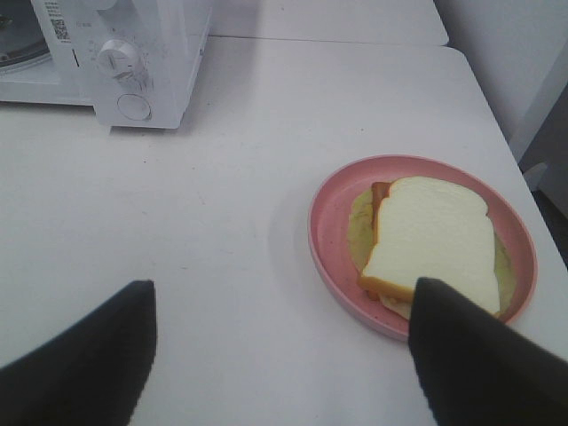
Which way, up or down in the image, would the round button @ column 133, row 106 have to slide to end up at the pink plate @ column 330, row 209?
down
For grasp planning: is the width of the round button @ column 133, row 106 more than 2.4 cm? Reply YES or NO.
YES
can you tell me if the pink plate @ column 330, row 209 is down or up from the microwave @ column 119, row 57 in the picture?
down
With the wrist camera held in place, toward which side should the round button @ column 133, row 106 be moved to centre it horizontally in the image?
right
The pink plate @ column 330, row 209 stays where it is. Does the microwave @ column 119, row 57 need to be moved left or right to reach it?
right
